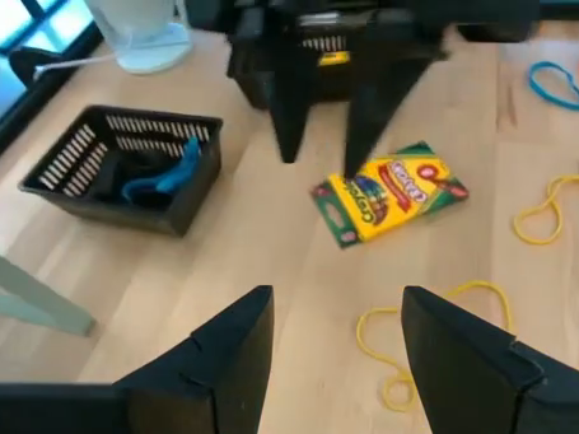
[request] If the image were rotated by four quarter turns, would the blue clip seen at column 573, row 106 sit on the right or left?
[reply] Right.
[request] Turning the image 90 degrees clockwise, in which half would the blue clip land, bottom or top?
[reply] Bottom.
